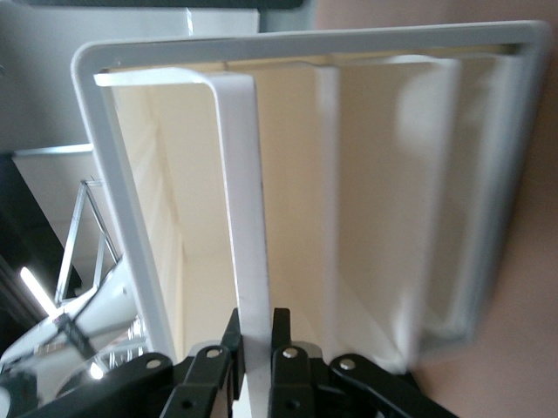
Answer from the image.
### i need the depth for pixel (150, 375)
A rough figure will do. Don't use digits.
one hundred six millimetres

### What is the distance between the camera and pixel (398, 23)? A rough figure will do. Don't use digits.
three hundred eighty-three millimetres

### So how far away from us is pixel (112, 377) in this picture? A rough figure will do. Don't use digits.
one hundred five millimetres

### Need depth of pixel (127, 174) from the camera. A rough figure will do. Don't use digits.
one hundred ninety millimetres

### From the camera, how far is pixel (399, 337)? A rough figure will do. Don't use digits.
two hundred ninety millimetres

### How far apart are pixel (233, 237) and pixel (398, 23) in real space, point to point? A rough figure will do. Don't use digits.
three hundred seventy-six millimetres

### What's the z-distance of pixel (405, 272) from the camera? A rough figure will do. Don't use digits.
two hundred sixty-nine millimetres

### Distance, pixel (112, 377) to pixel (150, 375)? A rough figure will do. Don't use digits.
twelve millimetres

